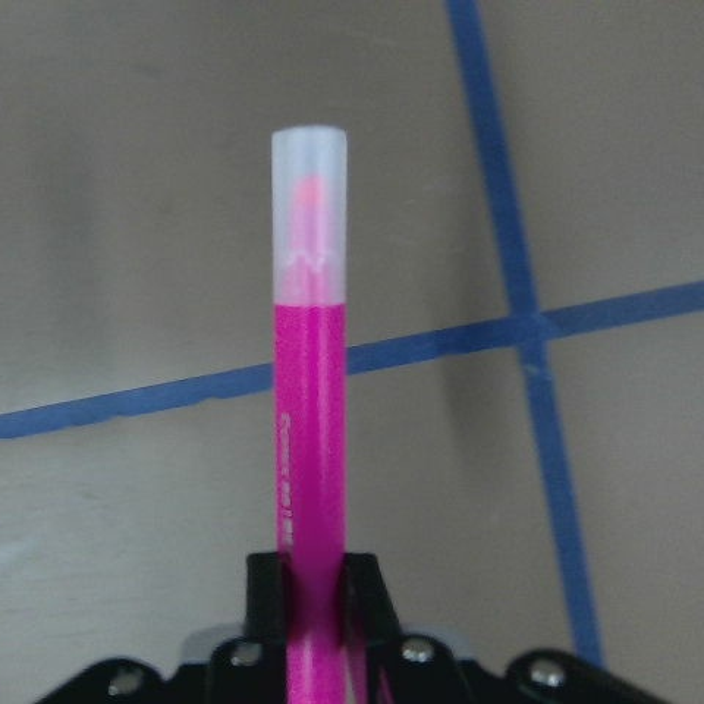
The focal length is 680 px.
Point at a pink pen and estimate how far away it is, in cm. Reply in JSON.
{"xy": [308, 154], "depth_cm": 13.7}
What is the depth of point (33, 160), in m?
0.249
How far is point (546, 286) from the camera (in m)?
0.235
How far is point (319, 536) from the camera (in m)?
0.144
